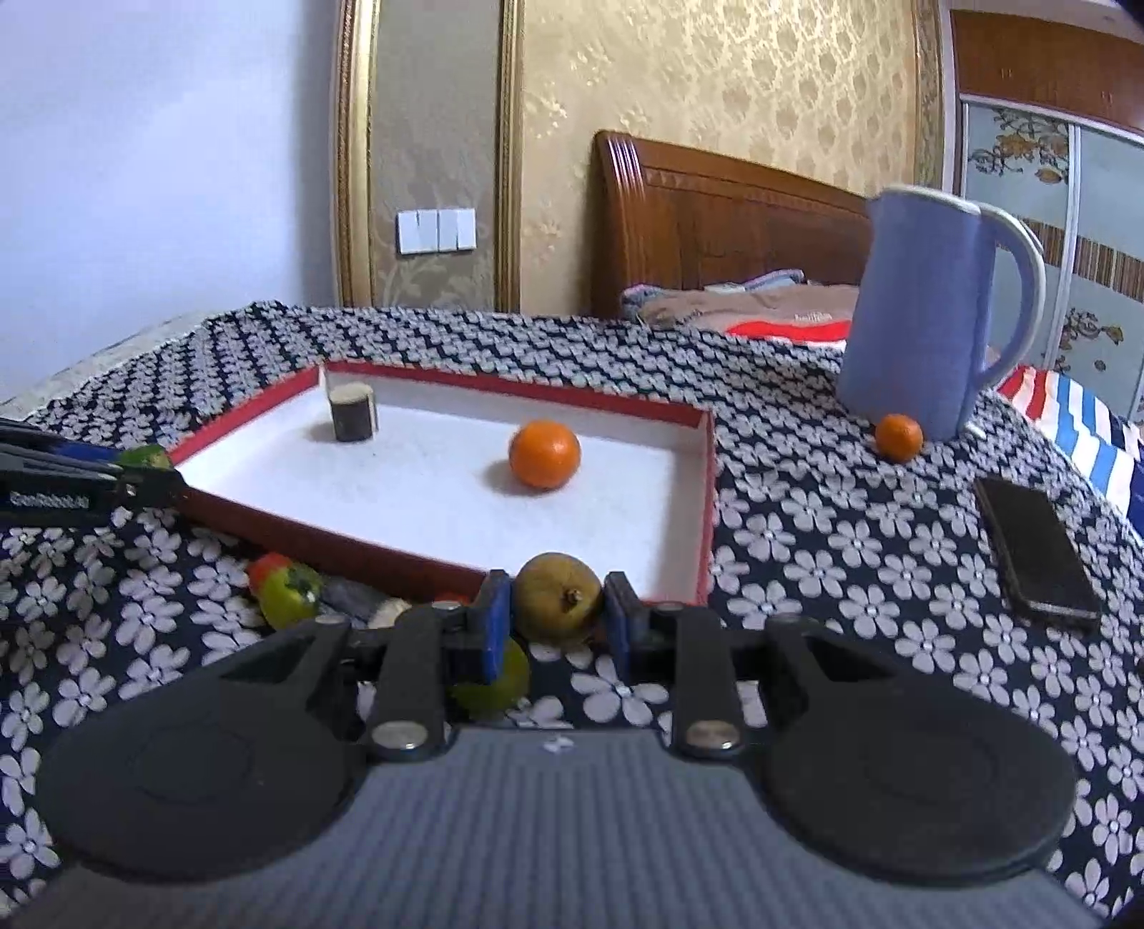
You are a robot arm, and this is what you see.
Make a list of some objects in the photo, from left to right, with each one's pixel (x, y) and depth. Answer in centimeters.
1. green lime: [153, 455]; 20.4 cm
2. black and white cylinder: [352, 404]; 35.1 cm
3. white light switch: [409, 239]; 103.2 cm
4. white light switch: [427, 220]; 103.4 cm
5. white tray: [434, 482]; 32.4 cm
6. white light switch: [447, 231]; 106.6 cm
7. white light switch: [466, 232]; 109.0 cm
8. orange fruit: [544, 454]; 30.4 cm
9. wooden bed headboard: [669, 216]; 126.8 cm
10. orange fruit: [898, 437]; 36.5 cm
11. blue pitcher: [915, 347]; 39.9 cm

